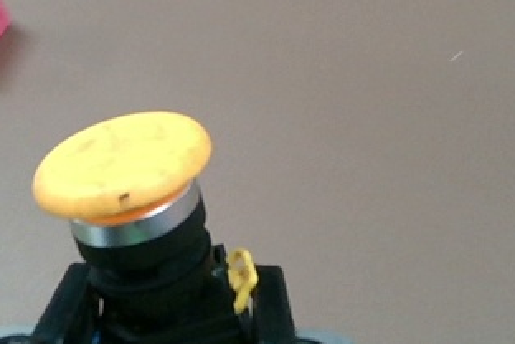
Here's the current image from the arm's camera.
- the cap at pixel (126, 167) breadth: 3.7 cm
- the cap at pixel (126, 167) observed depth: 12.7 cm
